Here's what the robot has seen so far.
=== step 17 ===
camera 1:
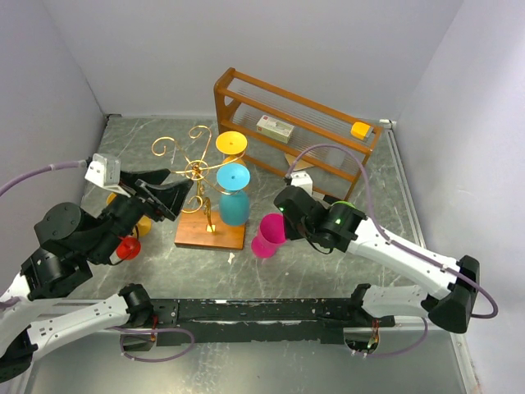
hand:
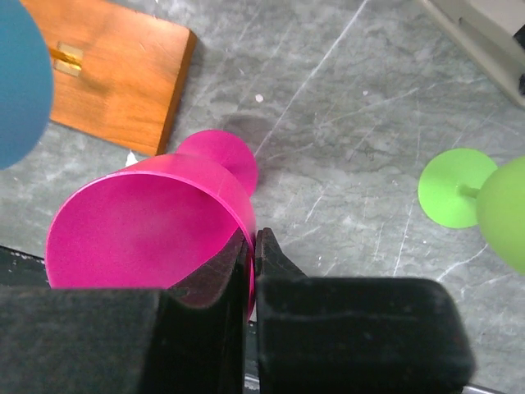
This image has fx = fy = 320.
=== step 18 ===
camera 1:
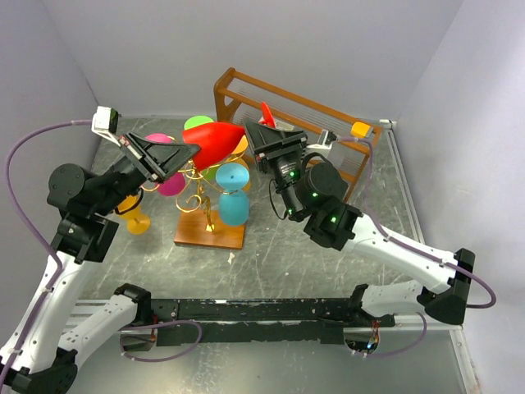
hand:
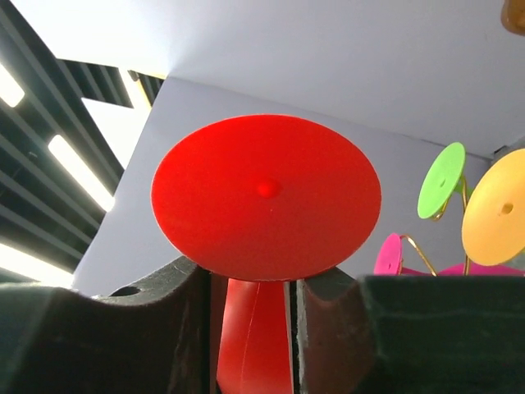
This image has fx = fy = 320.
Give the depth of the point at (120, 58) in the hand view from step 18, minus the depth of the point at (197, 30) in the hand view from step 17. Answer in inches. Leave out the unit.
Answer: 22.0
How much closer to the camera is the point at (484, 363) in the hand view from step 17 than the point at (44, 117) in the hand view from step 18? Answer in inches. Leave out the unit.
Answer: 67.9
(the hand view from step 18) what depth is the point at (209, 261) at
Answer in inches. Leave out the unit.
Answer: 3.6
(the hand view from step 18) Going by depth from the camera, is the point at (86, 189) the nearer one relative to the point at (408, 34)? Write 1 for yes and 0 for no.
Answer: 0
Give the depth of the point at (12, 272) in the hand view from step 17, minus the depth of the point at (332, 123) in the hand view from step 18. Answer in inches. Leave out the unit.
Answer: -19.3
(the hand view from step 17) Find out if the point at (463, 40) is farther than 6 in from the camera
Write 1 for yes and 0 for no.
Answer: 1
